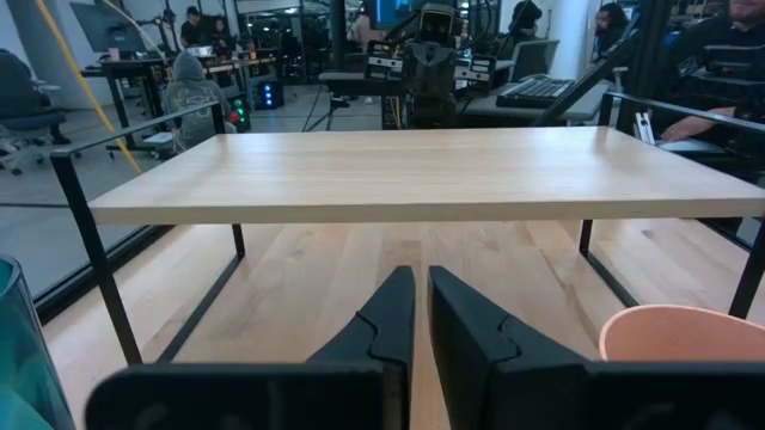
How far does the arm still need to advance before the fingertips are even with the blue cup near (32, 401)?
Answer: 0.018 m
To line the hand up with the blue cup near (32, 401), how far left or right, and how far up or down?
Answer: left 0.146 m; down 0.062 m
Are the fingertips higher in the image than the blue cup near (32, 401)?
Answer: yes
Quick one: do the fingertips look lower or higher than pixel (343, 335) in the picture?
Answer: higher
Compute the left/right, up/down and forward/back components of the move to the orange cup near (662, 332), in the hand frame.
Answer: right 0.103 m; down 0.042 m; forward 0.035 m
